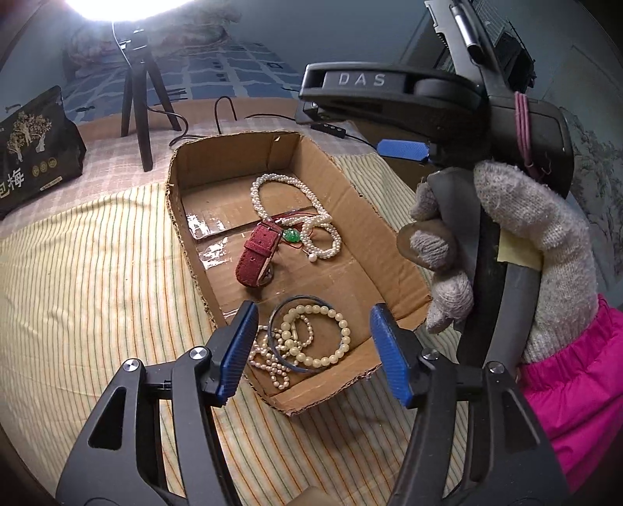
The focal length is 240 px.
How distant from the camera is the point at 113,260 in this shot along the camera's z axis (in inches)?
7.20

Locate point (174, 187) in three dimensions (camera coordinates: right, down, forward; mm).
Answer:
(-132, -56, 199)

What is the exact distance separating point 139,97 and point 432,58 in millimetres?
2340

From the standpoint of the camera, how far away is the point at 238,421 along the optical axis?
0.484ft

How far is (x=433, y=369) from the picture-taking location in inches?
2.53

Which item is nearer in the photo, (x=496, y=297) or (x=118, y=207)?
(x=496, y=297)

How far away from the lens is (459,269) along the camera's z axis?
0.10 metres

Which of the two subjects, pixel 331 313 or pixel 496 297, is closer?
pixel 496 297

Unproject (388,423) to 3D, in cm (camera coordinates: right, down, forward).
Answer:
(7.3, 17.0, 17.5)

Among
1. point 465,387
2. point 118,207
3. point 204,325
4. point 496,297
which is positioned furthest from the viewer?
point 118,207

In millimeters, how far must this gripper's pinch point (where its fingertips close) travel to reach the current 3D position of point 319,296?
98

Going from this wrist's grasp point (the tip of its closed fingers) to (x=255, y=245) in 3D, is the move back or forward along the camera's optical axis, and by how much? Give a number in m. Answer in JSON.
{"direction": "forward", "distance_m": 0.046}

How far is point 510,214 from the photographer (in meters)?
0.07

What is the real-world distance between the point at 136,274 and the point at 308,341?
17.6 centimetres

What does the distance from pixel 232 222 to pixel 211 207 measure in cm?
3.3

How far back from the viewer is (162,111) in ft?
1.12

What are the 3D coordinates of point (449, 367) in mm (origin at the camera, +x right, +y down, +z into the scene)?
(46, 41, 64)

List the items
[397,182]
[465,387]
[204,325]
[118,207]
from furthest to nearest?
1. [397,182]
2. [118,207]
3. [204,325]
4. [465,387]

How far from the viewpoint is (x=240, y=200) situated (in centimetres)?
26.5

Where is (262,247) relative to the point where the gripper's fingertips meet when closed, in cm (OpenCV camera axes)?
(-3.7, -3.3, 4.6)

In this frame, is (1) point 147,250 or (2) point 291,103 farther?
(2) point 291,103

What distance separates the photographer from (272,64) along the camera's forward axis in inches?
29.69

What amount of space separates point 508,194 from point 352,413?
0.20 m

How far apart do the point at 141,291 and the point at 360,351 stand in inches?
8.22

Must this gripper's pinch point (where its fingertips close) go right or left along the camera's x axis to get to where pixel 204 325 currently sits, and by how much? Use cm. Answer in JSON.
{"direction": "left", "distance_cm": 9.3}

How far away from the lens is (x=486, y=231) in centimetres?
9.1

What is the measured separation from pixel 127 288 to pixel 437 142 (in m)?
0.26
